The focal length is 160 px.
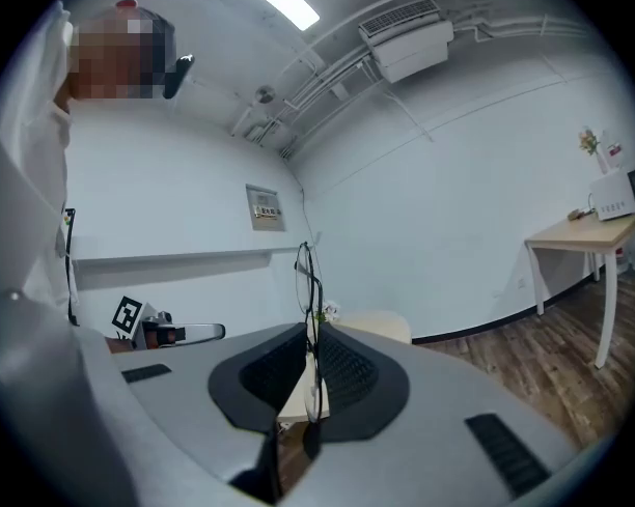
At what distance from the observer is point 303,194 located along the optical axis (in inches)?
87.41

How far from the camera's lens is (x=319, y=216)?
2.102 m

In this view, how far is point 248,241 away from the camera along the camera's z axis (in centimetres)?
135.9

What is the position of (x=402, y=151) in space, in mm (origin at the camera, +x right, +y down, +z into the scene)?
(947, -1134, 1436)

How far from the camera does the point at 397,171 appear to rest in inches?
58.91

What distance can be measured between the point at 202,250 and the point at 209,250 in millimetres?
48

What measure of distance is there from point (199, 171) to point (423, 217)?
221.4 centimetres

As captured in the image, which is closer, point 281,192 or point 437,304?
point 437,304

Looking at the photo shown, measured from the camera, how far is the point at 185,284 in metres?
0.979

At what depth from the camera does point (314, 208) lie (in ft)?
7.003

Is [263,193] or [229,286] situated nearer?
[229,286]

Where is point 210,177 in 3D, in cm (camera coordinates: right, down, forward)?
(-100.1, -69.7, 120.4)

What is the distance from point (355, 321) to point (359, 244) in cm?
112.3

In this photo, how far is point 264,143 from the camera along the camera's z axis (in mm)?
1883

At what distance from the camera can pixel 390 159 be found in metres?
1.520

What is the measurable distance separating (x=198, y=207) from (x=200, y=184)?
25.0 centimetres
